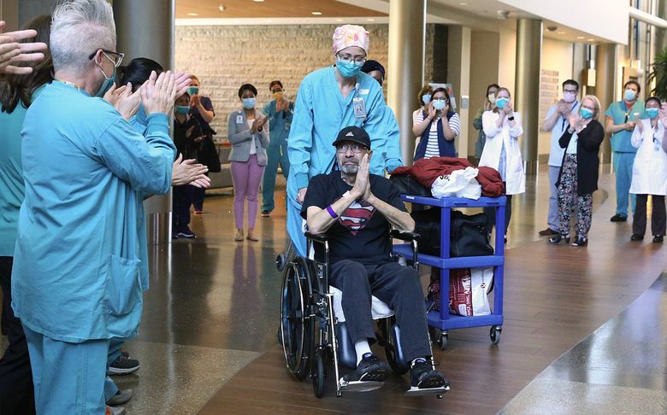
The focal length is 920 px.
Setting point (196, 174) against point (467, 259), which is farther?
point (467, 259)

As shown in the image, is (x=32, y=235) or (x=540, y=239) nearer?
(x=32, y=235)

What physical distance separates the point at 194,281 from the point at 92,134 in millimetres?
4278

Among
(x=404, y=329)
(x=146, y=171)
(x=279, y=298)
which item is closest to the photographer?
(x=146, y=171)

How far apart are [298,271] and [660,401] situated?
5.46 ft

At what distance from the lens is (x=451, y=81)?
69.8ft

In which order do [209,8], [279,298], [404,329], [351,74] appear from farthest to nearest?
[209,8] > [279,298] > [351,74] > [404,329]

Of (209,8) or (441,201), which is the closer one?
(441,201)

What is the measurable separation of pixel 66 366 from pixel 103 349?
0.11m

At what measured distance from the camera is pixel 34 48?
2523mm

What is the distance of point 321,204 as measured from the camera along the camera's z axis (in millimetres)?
4246

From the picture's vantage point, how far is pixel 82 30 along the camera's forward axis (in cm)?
256

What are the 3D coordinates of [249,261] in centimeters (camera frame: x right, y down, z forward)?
(-70, 45, 764)

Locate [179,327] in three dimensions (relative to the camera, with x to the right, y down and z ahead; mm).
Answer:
(-872, 679, 5203)

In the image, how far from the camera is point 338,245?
4277 mm

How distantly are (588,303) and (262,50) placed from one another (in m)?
16.3

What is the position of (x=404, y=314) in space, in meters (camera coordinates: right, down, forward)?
(0.30, 0.45, 3.82)

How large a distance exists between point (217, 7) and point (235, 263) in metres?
11.5

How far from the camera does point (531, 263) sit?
784cm

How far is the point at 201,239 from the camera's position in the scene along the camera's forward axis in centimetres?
895

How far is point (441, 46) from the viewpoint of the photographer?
21078mm

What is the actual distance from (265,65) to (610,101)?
10640 millimetres

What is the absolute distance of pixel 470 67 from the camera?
22.2 meters
